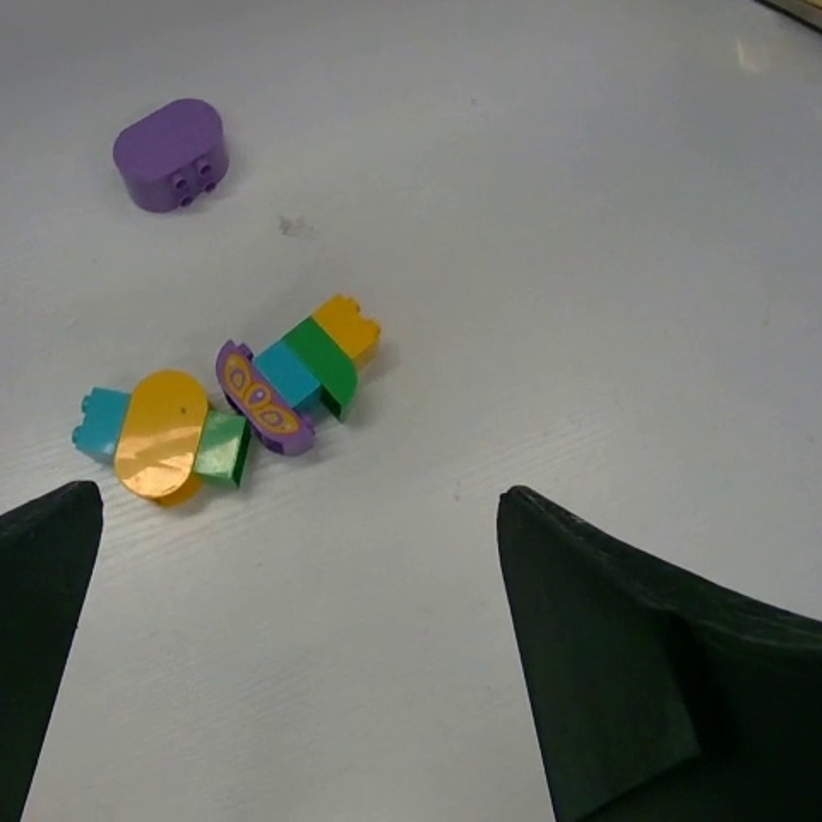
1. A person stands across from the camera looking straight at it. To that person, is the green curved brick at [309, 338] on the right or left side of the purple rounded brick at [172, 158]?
left
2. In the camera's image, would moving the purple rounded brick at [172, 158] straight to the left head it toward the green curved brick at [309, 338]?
no
